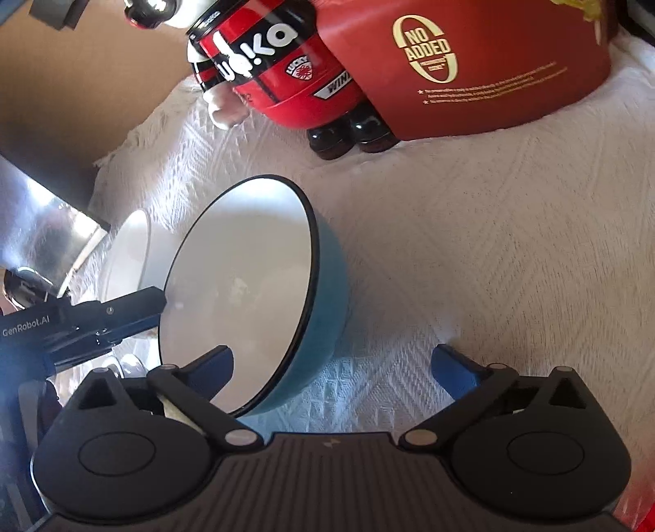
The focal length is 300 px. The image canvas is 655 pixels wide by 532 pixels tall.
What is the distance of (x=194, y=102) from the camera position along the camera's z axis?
28.6 centimetres

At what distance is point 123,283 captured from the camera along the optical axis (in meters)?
0.310

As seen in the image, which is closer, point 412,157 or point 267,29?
point 267,29

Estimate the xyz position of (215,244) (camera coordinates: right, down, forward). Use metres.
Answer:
(-0.067, -0.019, 0.168)

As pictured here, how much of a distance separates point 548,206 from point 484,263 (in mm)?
50

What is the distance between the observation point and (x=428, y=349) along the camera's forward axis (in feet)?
0.499

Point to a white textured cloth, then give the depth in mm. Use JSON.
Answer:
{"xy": [491, 245], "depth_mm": 146}

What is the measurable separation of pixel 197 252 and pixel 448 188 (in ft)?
0.507

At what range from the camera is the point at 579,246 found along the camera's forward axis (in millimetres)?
117

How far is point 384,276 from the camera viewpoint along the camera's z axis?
0.180 meters

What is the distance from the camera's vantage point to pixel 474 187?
160 mm

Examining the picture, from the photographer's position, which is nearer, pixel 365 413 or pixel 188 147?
pixel 365 413

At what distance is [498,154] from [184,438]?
0.654ft

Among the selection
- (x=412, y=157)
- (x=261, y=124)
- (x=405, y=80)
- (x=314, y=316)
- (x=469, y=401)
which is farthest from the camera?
(x=261, y=124)

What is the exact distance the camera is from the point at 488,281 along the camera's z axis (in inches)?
5.61

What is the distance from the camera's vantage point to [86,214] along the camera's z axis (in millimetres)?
314

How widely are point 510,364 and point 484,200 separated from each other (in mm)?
90

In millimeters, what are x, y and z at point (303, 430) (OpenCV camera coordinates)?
(-18, 99, 180)

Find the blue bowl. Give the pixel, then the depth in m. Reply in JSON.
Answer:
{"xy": [245, 295], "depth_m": 0.163}
